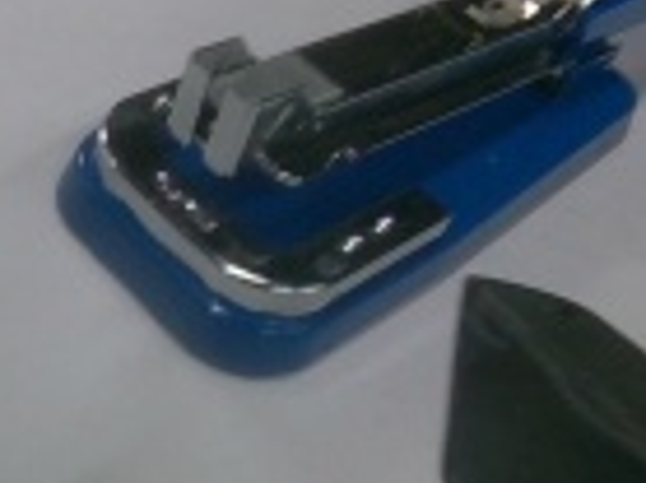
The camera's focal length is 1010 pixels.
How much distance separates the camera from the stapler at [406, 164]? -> 19 cm
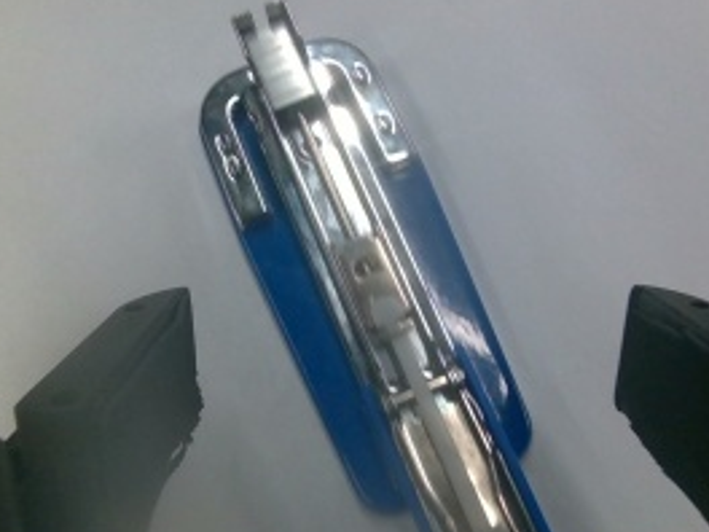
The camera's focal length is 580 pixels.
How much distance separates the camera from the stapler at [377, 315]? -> 13 cm
